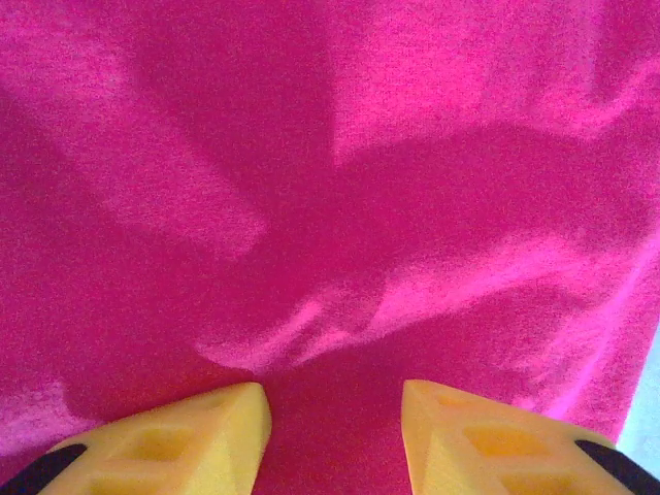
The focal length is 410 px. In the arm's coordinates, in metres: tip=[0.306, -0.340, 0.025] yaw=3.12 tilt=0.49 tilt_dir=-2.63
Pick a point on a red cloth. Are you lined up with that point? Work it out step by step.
Red cloth: at (328, 201)
Spot straight below the gripper: (327, 402)
Error right in the picture ≈ -0.001 m
Error up in the picture ≈ 0.047 m
Picture right, in the arm's axes = (cos(yaw), sin(yaw)) = (cos(3.12), sin(3.12)) = (-1.000, 0.022)
Picture up, in the arm's axes = (-sin(yaw), cos(yaw)) = (-0.022, -1.000)
Move = error right × picture right + error up × picture up = -0.001 × (-1.000, 0.022) + 0.047 × (-0.022, -1.000) = (0.000, -0.047) m
Target = tip + move = (0.306, -0.340) + (0.000, -0.047) = (0.306, -0.387) m
Length of the move = √(0.000² + (-0.047)²) = 0.047 m
Lined up (within 0.02 m)? 0.047 ≥ 0.02, so no
